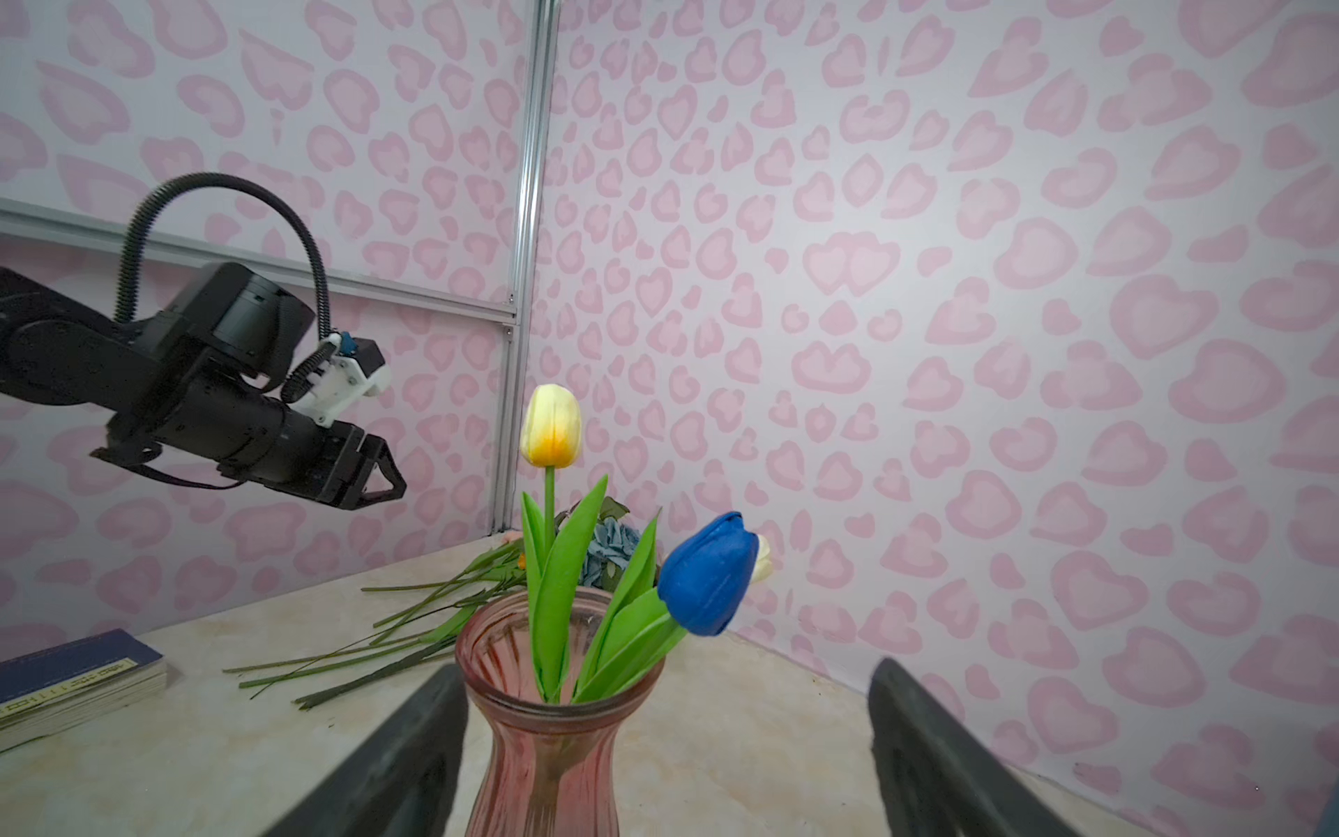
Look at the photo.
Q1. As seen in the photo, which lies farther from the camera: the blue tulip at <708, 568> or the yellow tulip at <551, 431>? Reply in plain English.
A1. Between the blue tulip at <708, 568> and the yellow tulip at <551, 431>, the object deeper in the scene is the yellow tulip.

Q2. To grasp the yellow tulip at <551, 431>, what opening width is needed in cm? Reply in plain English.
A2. The yellow tulip at <551, 431> has a width of 3.1 centimetres.

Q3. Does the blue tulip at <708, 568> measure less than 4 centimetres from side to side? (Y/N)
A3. Y

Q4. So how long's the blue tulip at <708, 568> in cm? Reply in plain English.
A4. The real-world length of the blue tulip at <708, 568> comes to approximately 4.2 centimetres.

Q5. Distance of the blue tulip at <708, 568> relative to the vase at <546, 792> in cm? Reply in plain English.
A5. The actual distance between the vase at <546, 792> and the blue tulip at <708, 568> is close to 12.7 centimetres.

